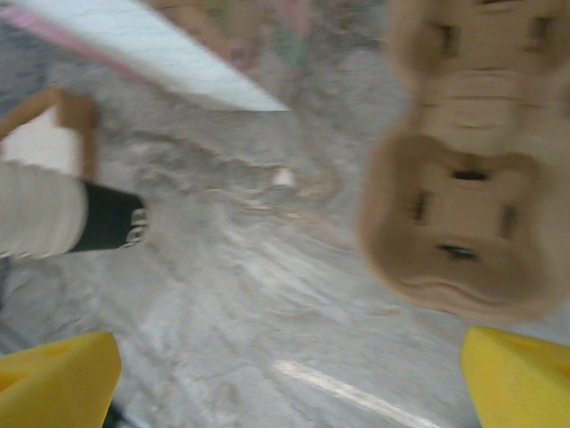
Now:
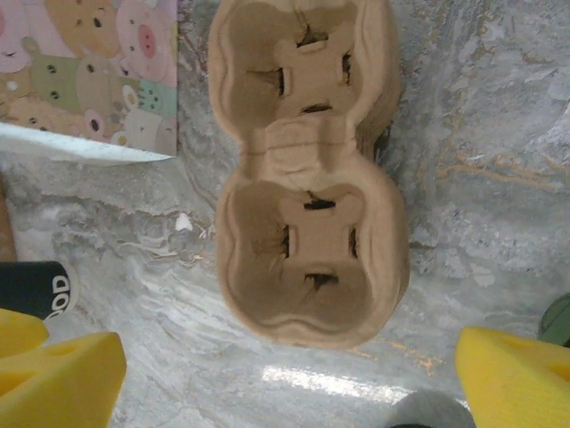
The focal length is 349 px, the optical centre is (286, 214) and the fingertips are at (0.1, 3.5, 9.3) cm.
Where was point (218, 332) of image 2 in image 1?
[300, 294]
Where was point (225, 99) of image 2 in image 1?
[403, 43]
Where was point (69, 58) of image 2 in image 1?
out of view
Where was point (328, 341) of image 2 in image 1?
[484, 313]
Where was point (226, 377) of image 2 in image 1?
[299, 342]
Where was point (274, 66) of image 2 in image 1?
[446, 21]
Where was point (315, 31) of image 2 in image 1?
out of view
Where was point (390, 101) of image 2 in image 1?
out of view
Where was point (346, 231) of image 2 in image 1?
[499, 208]
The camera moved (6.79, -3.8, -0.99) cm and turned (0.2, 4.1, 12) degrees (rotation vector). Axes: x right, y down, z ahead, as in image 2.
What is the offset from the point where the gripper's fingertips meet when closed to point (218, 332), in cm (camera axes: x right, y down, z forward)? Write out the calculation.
Match in image 1: (300, 294)
Lens distortion: small
Without the rotation = (300, 294) rotated by (-0.2, -4.1, -12) degrees = (292, 293)
Shift in x = 292 - 218 = 74 px
Pixels from centre = 292 - 286 = 6 px
Depth = (focal length * move right - pixels from centre * move ahead) / shift = (349 * 6.79 - 6 * (-0.99)) / 74 = (2369.71 - (-5.94)) / 74 = 2375.65 / 74 = 32.1 cm
Right of the camera = (x - centre x) * depth / focal length = (218 - 286) * 32.1 / 349 = -6.3 cm
Down from the camera = (y - centre y) * depth / focal length = (332 - 214) * 32.1 / 349 = 10.9 cm
From the fingertips = (right, down, depth) - fingertips = (-6.3, 10.9, 32.1) - (0.1, 3.5, 9.3) = (-6.4, 7.4, 22.8) cm
Between the fingers? no
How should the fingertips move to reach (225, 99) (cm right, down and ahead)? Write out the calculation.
Match in image 1: (403, 43)
Lens distortion: small
Without the rotation = (403, 43) rotated by (-0.2, -4.1, -12) degrees = (339, 30)
Shift in x = 339 - 225 = 114 px
Pixels from centre = 339 - 286 = 53 px
Depth = (focal length * move right - pixels from centre * move ahead) / shift = (349 * 6.79 - 53 * (-0.99)) / 114 = (2369.71 - (-52.47)) / 114 = 2422.18 / 114 = 21.2 cm
Right of the camera = (x - centre x) * depth / focal length = (225 - 286) * 21.2 / 349 = -3.7 cm
Down from the camera = (y - centre y) * depth / focal length = (99 - 214) * 21.2 / 349 = -7.0 cm
From the fingertips = (right, down, depth) - fingertips = (-3.7, -7.0, 21.2) - (0.1, 3.5, 9.3) = (-3.8, -10.5, 11.9) cm
Between the fingers? no
